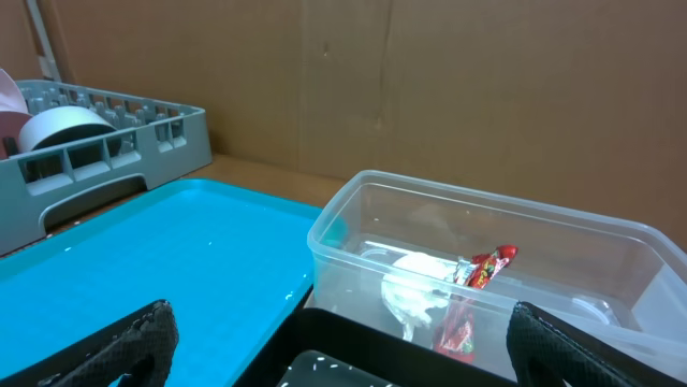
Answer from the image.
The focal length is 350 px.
Operator: distance from camera to the teal plastic tray at (199, 246)? Answer in a sentence.
Robot: From where the picture was taken, the teal plastic tray at (199, 246) is about 43.3 centimeters away.
Operator: My fingers vs the teal plastic tray at (199, 246): how far apart, left to right? Answer in a sentence.
Robot: The lateral shift required before the jaws line up with the teal plastic tray at (199, 246) is 17.8 centimeters left.
